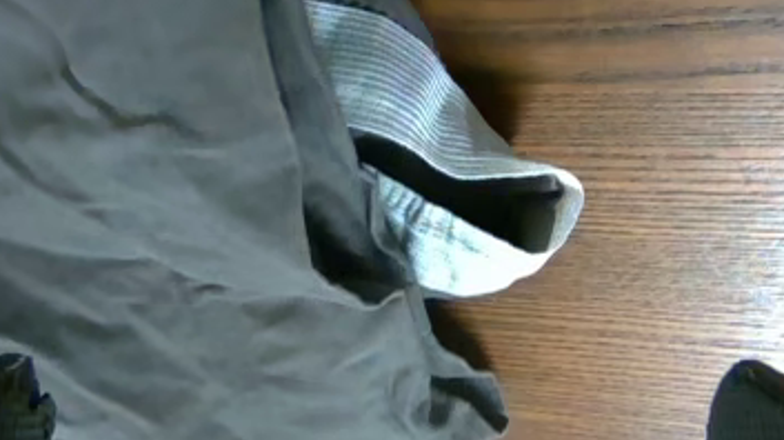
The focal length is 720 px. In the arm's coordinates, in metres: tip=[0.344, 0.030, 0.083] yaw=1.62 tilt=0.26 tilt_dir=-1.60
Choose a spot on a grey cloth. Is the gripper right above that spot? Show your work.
Grey cloth: pixel (16, 156)
Where the gripper would land: (470, 140)
Error right in the image ≈ -0.138 m
Error up in the image ≈ -0.024 m
Image right, in the arm's axes = (cos(yaw), sin(yaw)) = (cos(1.62), sin(1.62)) = (-0.049, 0.999)
Image up, in the arm's axes = (-sin(yaw), cos(yaw)) = (-0.999, -0.049)
Move = error right * image right + error up * image up = -0.138 * (-0.049, 0.999) + (-0.024) * (-0.999, -0.049) = (0.031, -0.137) m
Goal = tip + move = (0.344, 0.030) + (0.031, -0.137) = (0.375, -0.107) m
Length of the move = sqrt(0.031^2 + (-0.137)^2) = 0.140 m
Lined up (within 0.02 m)? 0.140 >= 0.02, so no
